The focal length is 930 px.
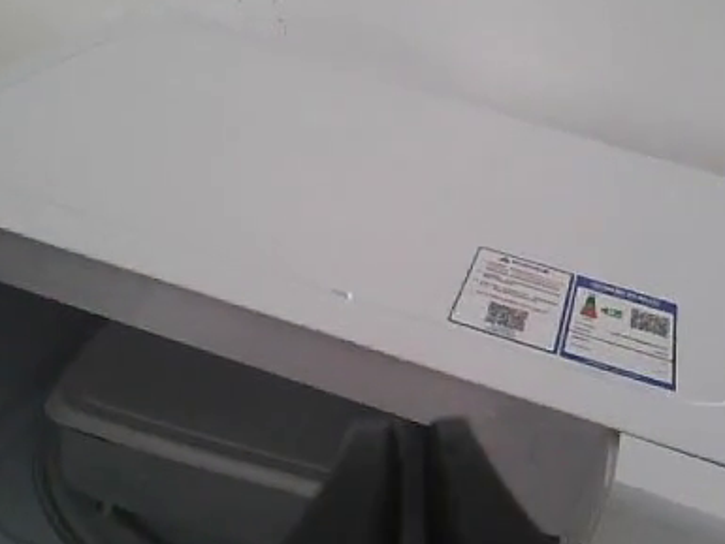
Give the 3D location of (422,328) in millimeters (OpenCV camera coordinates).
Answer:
(24, 22, 367)

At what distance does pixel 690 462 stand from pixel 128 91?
14.06 inches

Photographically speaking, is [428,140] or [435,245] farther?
[428,140]

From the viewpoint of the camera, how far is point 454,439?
0.11 m

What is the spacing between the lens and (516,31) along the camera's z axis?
57.2 cm

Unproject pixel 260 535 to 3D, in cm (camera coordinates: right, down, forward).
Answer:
(-5.3, 13.8, 49.8)

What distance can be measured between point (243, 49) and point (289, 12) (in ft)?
0.14

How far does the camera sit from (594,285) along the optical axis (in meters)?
0.41

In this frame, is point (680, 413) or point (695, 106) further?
point (695, 106)

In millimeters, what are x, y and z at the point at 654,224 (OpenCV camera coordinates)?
(151, -24, 473)

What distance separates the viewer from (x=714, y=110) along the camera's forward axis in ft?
1.81

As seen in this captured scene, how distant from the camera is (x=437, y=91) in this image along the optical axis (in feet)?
2.00

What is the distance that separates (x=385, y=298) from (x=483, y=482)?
28.4 centimetres

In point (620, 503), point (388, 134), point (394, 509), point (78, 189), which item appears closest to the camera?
point (394, 509)

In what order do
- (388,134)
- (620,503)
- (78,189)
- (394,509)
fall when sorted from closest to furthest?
1. (394,509)
2. (620,503)
3. (78,189)
4. (388,134)

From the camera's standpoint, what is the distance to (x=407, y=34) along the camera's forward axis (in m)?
0.60

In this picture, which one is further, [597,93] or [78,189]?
[597,93]

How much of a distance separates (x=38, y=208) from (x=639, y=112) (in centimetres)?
36.0

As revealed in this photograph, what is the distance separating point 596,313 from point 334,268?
0.373 ft

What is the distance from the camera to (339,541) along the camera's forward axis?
0.284 feet

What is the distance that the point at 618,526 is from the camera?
315 millimetres

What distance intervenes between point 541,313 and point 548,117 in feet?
0.79

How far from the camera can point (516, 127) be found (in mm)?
561
